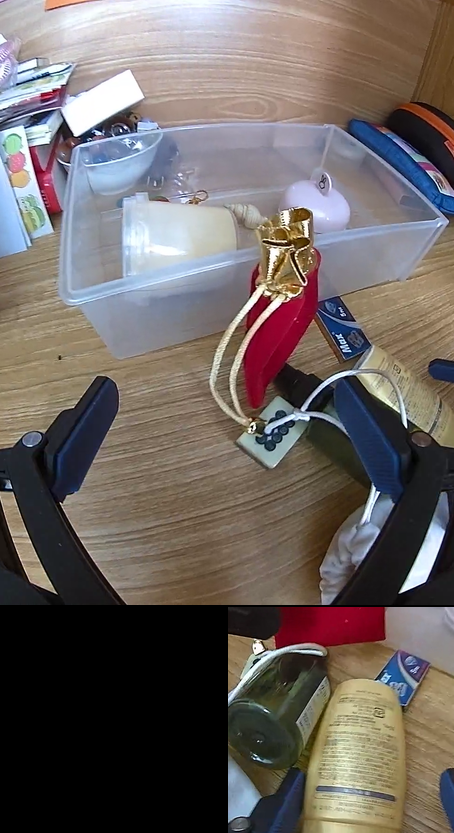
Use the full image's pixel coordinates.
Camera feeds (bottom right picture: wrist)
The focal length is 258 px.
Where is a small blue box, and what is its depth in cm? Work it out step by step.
Pixel: (403, 675)
Endpoints: (386, 663), (418, 687)
Apparent size = √((418 - 386)² + (687 - 663)²) = 40 px
Actual size ≈ 2.8 cm
Depth = focal length × actual size / apparent size = 258 × 2.8 / 40 = 18.1 cm
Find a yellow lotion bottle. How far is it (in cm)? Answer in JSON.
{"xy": [359, 766], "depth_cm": 11.3}
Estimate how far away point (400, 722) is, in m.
0.139
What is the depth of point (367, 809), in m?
0.103
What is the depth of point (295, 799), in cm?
9.6
